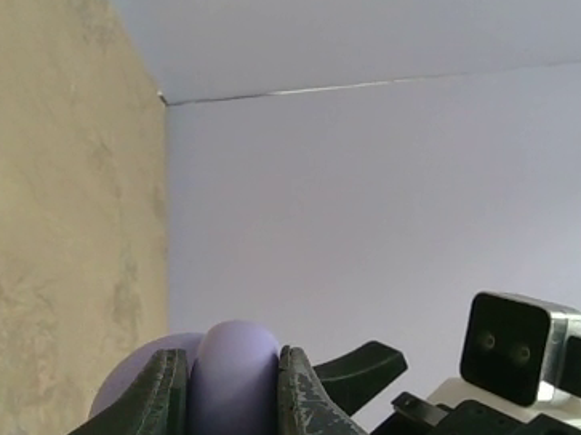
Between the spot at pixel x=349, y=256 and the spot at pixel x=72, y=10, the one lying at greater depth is the spot at pixel x=349, y=256.
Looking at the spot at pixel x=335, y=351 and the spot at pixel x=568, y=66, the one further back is the spot at pixel x=568, y=66.
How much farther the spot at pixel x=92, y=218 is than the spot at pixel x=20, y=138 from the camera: 0.117 meters.
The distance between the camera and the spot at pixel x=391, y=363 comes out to 0.261 meters.
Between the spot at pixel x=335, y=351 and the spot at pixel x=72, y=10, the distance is 0.462 meters.
